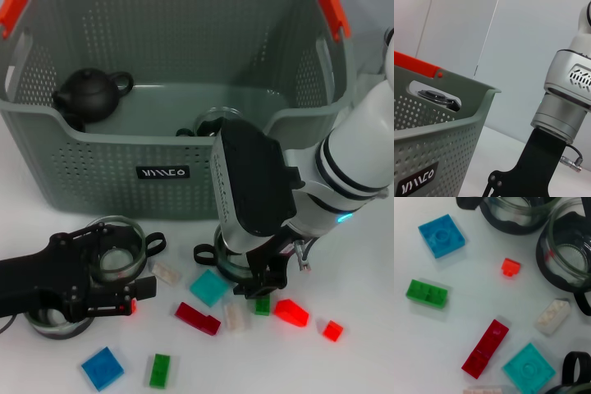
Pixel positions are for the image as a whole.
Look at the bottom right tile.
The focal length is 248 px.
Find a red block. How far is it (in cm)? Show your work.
Position in the image: (486, 348)
Endpoints: (469, 373), (502, 324)
Apparent size = sqrt((502 - 469)**2 + (373 - 324)**2) = 59 px
Real size ~ 4.8 cm
Distance = focal length * real size / apparent size = 248 * 4.8 / 59 = 20.2 cm
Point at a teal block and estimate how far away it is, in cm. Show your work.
Position in the image: (529, 367)
Endpoints: (515, 355), (542, 386)
Apparent size = sqrt((542 - 515)**2 + (386 - 355)**2) = 41 px
Real size ~ 3.2 cm
Distance = focal length * real size / apparent size = 248 * 3.2 / 41 = 19.4 cm
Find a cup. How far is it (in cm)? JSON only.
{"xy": [582, 251], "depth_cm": 24.6}
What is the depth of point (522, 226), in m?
0.234
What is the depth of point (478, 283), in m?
0.230
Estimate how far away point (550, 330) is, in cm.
21.3
